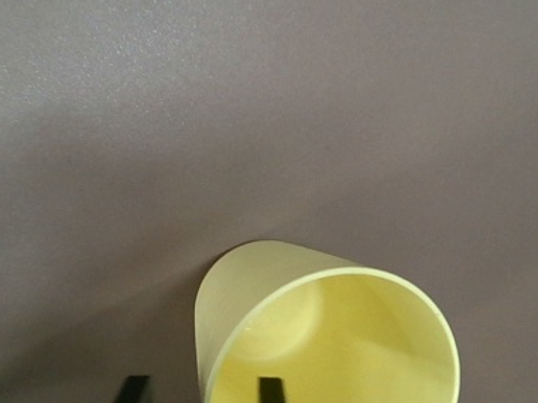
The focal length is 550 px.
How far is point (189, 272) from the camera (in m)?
0.224
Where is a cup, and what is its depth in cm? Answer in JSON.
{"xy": [362, 349], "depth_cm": 20.4}
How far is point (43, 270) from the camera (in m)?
0.210
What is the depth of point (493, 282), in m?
0.260
